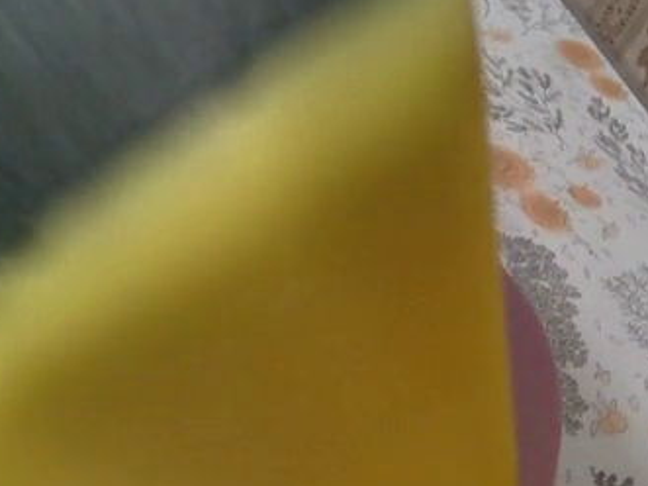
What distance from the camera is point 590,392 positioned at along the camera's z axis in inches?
15.16

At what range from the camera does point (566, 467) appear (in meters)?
0.351

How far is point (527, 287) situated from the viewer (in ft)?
1.391

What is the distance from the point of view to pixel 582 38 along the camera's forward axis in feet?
2.089

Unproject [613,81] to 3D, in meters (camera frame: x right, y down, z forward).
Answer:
(0.222, -0.124, 0.602)

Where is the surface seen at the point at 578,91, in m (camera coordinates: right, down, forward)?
(0.188, -0.112, 0.580)

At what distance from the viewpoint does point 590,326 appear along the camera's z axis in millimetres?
416

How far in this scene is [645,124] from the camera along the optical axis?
1.876 feet

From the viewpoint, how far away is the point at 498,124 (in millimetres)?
521

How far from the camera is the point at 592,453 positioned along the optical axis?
0.360 meters

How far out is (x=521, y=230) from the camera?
454 millimetres
